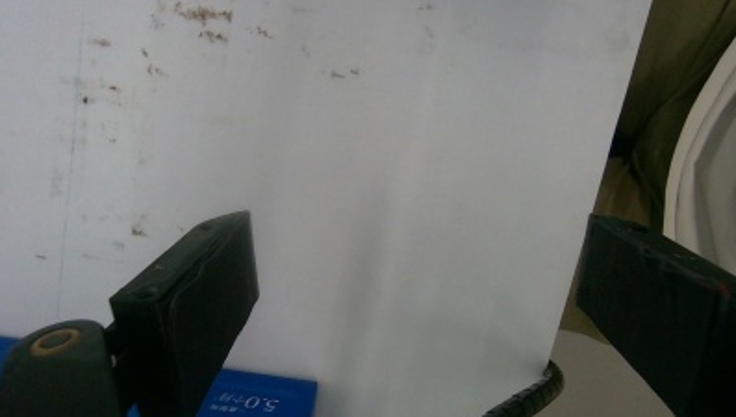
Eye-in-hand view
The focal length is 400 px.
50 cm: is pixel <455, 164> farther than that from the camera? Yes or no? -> No.
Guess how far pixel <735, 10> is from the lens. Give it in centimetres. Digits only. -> 29.7
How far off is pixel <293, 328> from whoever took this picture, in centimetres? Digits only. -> 24.4
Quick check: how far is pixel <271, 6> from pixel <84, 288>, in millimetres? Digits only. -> 194
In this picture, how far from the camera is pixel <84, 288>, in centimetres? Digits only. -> 23.7
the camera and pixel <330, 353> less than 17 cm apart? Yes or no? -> No.
